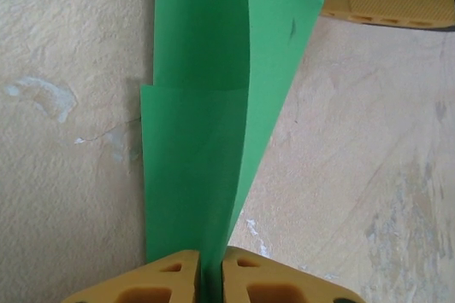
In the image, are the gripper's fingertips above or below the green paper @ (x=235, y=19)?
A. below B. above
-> A
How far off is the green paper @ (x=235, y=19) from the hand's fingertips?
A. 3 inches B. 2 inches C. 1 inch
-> A
